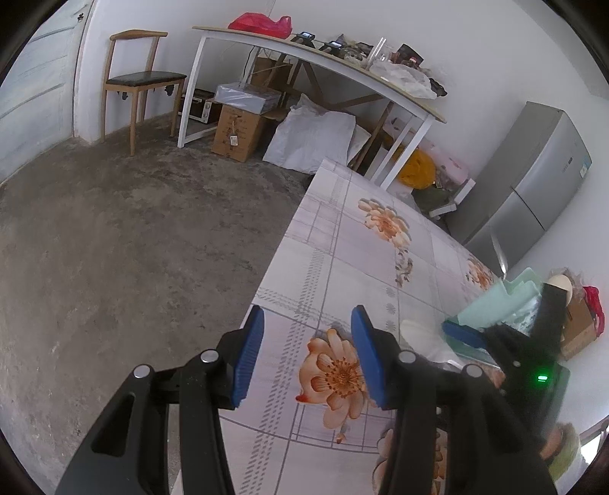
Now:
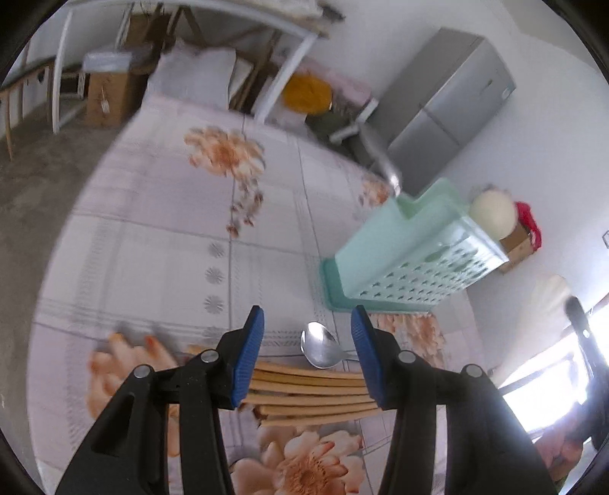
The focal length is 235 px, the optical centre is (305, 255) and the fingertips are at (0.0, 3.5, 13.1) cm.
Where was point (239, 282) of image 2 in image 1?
[404, 317]
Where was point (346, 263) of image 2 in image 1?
[466, 318]
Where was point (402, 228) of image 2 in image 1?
[505, 300]
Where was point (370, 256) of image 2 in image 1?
[483, 314]
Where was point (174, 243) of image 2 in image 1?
[365, 280]
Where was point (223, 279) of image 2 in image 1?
[395, 312]
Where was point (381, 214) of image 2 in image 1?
[493, 289]
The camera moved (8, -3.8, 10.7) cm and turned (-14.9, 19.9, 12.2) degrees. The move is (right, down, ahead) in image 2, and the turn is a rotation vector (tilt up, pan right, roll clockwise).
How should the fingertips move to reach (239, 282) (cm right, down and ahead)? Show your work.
In image 1: (404, 317)
Lens distortion: too large to triangulate
Estimated depth ≈ 18.4 cm
Right of the camera ≈ -5.3 cm
Down from the camera ≈ 2.2 cm
Offset = (right, down, depth) - fingertips = (-5.3, 2.2, 18.4) - (0.0, 3.5, 13.1) = (-5.3, -1.3, 5.3) cm
Would closing now pinch that exact spot? no
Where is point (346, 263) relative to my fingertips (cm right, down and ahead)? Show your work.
In image 1: (466, 318)
Lens distortion: too large to triangulate
Estimated depth ≈ 20.8 cm
Right of the camera ≈ 3.8 cm
Down from the camera ≈ 0.7 cm
Offset = (right, down, depth) - fingertips = (3.8, 0.7, 20.8) - (0.0, 3.5, 13.1) = (3.8, -2.8, 7.7) cm
Would closing now pinch that exact spot? no
